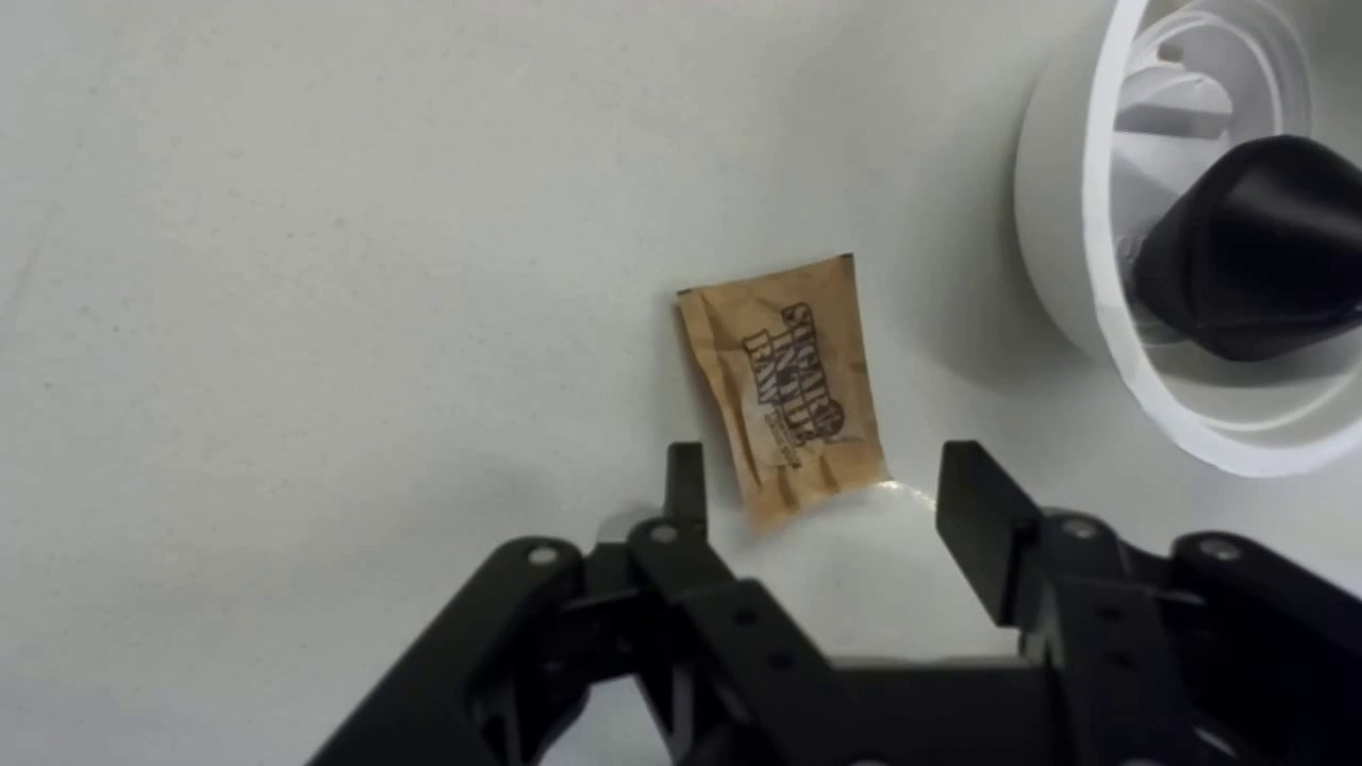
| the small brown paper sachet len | 62 mm |
